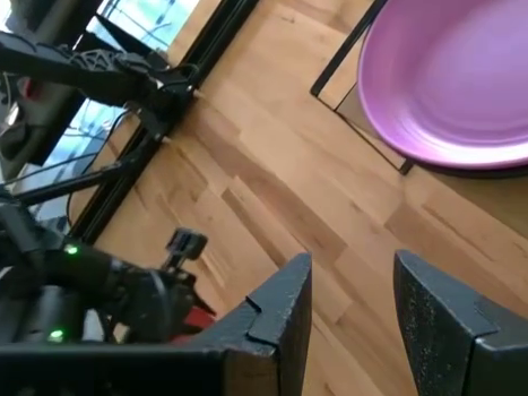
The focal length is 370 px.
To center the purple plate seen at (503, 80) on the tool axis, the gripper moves 10 centimeters right and 5 centimeters up.
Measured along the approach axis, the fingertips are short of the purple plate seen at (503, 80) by 14 centimeters.
